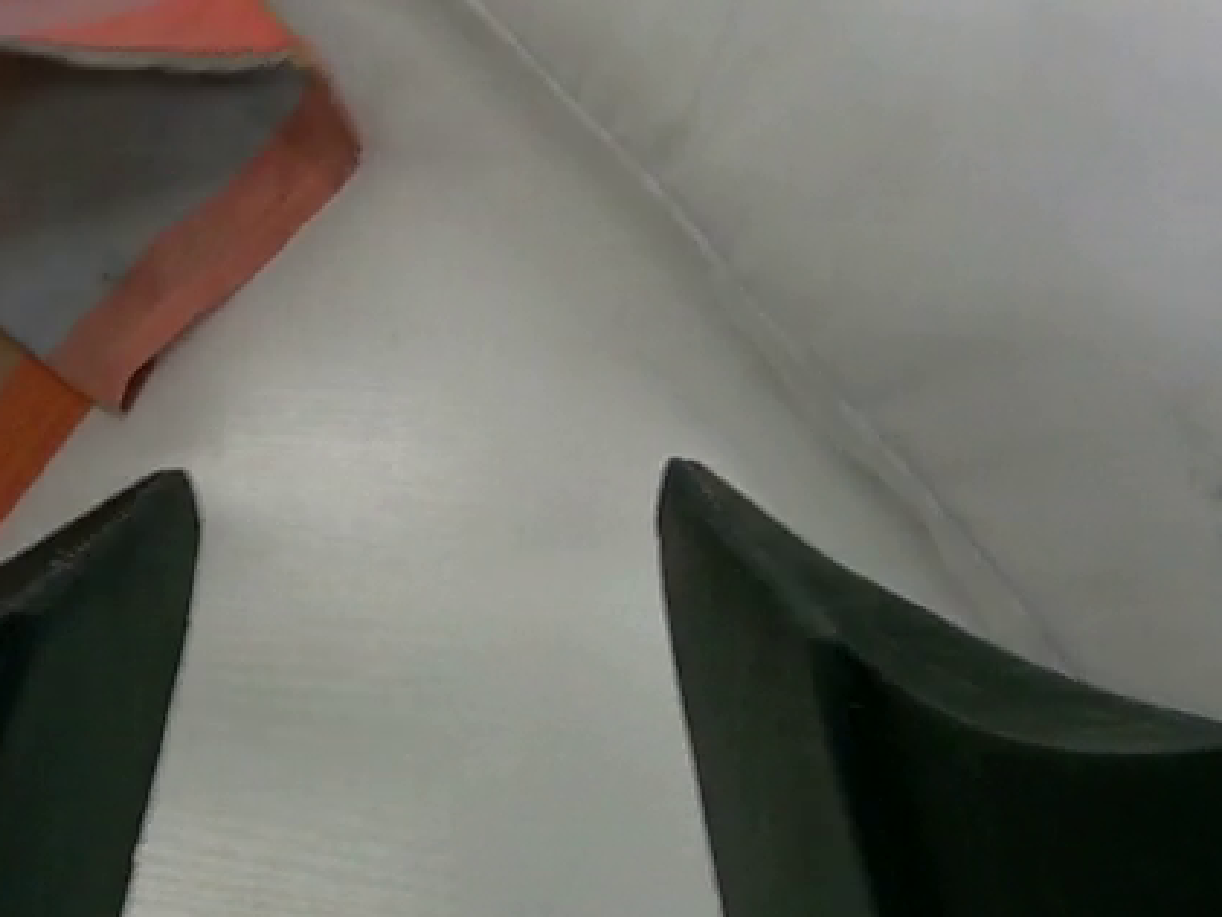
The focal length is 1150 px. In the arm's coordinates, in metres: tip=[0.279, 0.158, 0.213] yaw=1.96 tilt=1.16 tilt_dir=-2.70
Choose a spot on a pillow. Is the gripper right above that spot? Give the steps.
Pillow: at (843, 18)
Spot straight below the gripper: (536, 593)
Gap right in the image ≈ 0.066 m
Gap up in the image ≈ 0.082 m
Image right, in the arm's axes = (cos(yaw), sin(yaw)) = (cos(1.96), sin(1.96)) = (-0.379, 0.925)
Image up, in the arm's axes = (-sin(yaw), cos(yaw)) = (-0.925, -0.379)
Move = gap right × image right + gap up × image up = 0.066 × (-0.379, 0.925) + 0.082 × (-0.925, -0.379) = (-0.101, 0.030) m
New position = tip + move = (0.279, 0.158) + (-0.101, 0.030) = (0.178, 0.188) m
Distance to move = √((-0.101)² + 0.030²) = 0.105 m
Lined up (within 0.02 m)? 0.105 ≥ 0.02, so no
